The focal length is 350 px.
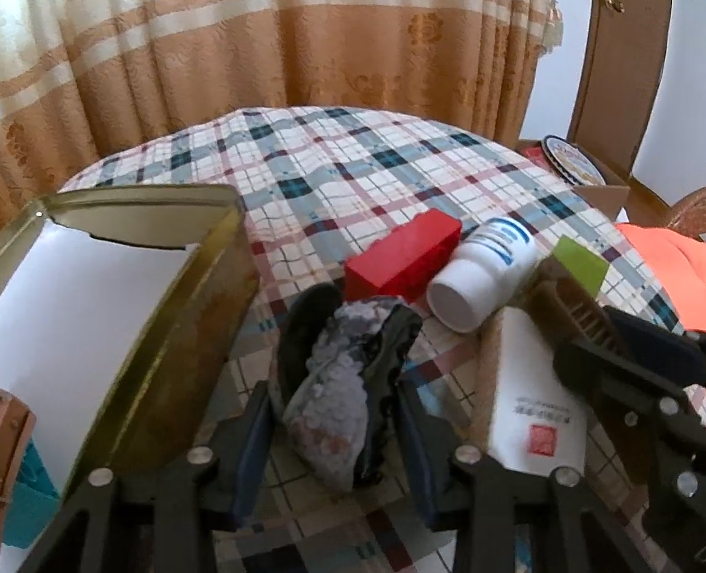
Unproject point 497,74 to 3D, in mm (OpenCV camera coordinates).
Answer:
(319, -462, 593)

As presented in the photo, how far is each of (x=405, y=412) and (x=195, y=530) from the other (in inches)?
2.65

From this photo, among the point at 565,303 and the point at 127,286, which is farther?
the point at 127,286

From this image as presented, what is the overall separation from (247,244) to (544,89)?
1.165 metres

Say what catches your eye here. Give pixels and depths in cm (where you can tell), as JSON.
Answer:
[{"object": "red plastic block", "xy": [402, 259], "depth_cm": 14.4}, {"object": "open gold rectangular tin", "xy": [187, 324], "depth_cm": 11.0}, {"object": "blue label", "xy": [500, 244], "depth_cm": 14.4}, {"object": "red stamp", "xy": [542, 440], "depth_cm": 9.4}, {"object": "teal block", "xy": [29, 503]}]

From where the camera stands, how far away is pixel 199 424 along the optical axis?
12.2 cm

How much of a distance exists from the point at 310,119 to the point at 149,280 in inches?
8.96

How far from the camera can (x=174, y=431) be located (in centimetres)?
10.4

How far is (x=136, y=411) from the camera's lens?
0.268 feet

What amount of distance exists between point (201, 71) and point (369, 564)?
22.29 inches

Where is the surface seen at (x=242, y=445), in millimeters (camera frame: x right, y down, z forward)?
(-28, 41, 79)

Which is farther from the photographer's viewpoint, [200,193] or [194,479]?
[200,193]

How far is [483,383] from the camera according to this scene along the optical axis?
0.125 m

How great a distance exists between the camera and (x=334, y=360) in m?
0.106

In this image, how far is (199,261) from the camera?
4.52 inches

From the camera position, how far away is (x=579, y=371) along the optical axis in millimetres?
97

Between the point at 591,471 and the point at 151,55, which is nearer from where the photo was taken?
the point at 591,471

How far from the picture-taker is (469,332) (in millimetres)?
154
